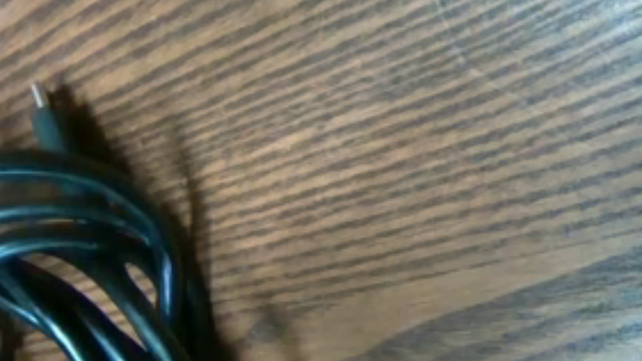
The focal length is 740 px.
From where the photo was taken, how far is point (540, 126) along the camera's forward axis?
0.10 meters

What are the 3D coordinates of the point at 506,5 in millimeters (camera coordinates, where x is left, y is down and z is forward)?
(-26, -24, 100)

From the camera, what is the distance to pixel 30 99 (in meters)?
0.17

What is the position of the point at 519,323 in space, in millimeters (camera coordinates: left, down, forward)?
(-32, 23, 116)

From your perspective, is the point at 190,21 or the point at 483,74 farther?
the point at 190,21

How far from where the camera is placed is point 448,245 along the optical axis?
4.68 inches

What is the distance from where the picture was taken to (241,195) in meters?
0.14

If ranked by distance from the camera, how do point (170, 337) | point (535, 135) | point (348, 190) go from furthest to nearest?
point (170, 337) > point (348, 190) > point (535, 135)

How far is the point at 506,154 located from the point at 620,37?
0.02 meters

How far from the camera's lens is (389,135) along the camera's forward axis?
0.387 feet

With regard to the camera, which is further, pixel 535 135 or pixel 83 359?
pixel 83 359

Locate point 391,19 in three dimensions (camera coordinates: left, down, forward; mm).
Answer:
(-11, -24, 110)

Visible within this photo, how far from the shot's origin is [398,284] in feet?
0.42

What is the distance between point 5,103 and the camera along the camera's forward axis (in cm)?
17.2

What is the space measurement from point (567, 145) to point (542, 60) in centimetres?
1.2

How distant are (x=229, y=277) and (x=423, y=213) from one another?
4.9 cm

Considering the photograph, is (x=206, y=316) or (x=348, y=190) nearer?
(x=348, y=190)

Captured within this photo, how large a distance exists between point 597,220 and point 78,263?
0.328 ft

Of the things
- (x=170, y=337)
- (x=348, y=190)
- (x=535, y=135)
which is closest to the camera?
(x=535, y=135)

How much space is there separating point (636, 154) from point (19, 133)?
0.13 metres

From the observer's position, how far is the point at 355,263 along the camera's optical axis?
0.430ft

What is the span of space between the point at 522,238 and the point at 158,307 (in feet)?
0.25

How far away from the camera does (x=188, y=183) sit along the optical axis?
0.15 meters
